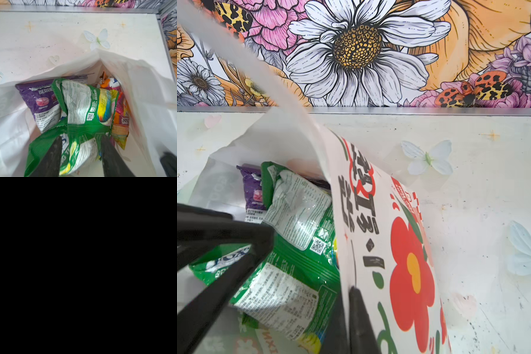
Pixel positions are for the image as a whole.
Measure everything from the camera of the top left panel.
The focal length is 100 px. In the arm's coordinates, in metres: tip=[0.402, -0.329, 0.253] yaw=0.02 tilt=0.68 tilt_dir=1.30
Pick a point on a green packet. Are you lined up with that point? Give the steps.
Green packet: at (82, 104)
Going straight down, the gripper lands at: (75, 133)
Offset right in the image: about 0.010 m
Offset up in the image: about 0.033 m
Image right, in the arm's axes = (cos(yaw), sin(yaw)) = (cos(0.02), sin(0.02)) = (1.000, 0.020)
Image up, in the arm's axes = (-sin(yaw), cos(yaw)) = (-0.020, 1.000)
Move = offset right * image right + offset up * image up = 0.010 * (1.000, 0.020) + 0.033 * (-0.020, 1.000) = (0.009, 0.033) m
Target = tip + move = (0.402, -0.329) + (0.009, 0.033) = (0.411, -0.296) m
Length of the move = sqrt(0.009^2 + 0.033^2) = 0.034 m
Lined up (within 0.02 m)? 0.034 >= 0.02, so no
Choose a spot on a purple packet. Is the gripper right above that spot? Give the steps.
Purple packet: at (42, 99)
Going straight down, the gripper lands at: (75, 133)
Offset right in the image: about -0.043 m
Offset up in the image: about 0.039 m
Image right, in the arm's axes = (cos(yaw), sin(yaw)) = (cos(0.02), sin(0.02)) = (1.000, 0.020)
Image up, in the arm's axes = (-sin(yaw), cos(yaw)) = (-0.020, 1.000)
Move = offset right * image right + offset up * image up = -0.043 * (1.000, 0.020) + 0.039 * (-0.020, 1.000) = (-0.044, 0.038) m
Target = tip + move = (0.402, -0.329) + (-0.044, 0.038) = (0.358, -0.291) m
Length of the move = sqrt((-0.044)^2 + 0.038^2) = 0.058 m
Lined up (within 0.02 m)? 0.058 >= 0.02, so no
